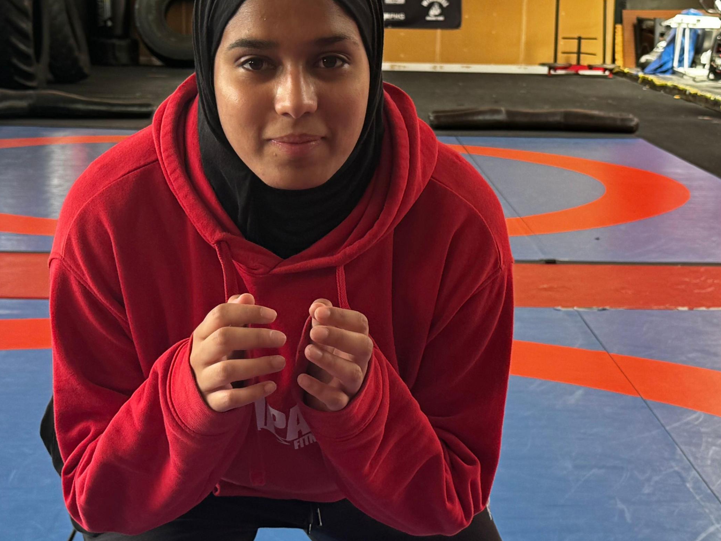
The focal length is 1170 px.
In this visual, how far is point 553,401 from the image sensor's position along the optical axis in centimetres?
375

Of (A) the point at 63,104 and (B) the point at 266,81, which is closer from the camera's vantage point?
(B) the point at 266,81

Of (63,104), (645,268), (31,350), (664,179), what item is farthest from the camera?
(63,104)

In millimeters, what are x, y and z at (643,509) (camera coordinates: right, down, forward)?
(722, 610, 2956)

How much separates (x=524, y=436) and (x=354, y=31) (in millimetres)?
2178

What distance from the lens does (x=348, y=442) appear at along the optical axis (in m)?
1.43

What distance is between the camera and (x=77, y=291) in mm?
1604

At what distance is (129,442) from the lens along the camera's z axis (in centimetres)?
151

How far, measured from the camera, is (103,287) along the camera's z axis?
1.61 metres

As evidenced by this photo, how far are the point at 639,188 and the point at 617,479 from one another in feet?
16.3

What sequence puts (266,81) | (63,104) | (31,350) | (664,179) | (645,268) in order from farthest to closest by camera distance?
(63,104) → (664,179) → (645,268) → (31,350) → (266,81)

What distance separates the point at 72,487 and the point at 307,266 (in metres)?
0.45

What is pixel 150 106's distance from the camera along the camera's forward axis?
37.9 feet

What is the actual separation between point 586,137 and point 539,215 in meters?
3.94

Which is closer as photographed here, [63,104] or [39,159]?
[39,159]

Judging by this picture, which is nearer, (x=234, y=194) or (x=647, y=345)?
(x=234, y=194)

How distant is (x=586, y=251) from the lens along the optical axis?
19.3 ft

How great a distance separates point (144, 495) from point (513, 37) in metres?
19.3

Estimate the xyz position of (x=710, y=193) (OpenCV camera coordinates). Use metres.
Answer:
(2.30, -0.50, 7.69)

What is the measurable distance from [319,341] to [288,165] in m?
0.28

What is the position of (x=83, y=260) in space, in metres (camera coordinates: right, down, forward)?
(-0.38, -0.01, 1.59)

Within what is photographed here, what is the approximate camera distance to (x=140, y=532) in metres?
1.64

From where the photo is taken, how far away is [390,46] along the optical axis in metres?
20.3
